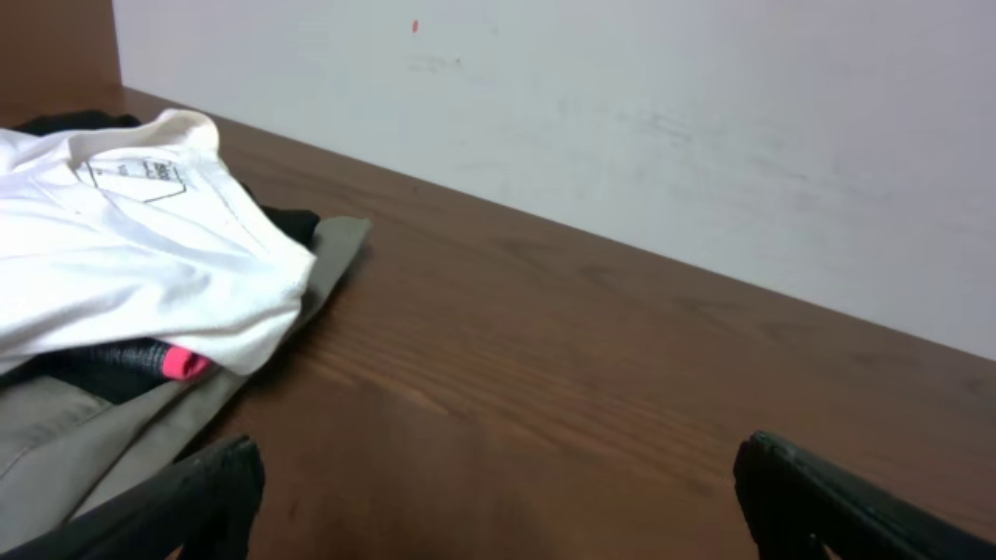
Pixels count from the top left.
Question: Is the white T-shirt at (x=147, y=254) less than 10 cm away from the gripper tips or not? Yes or no?
Answer: no

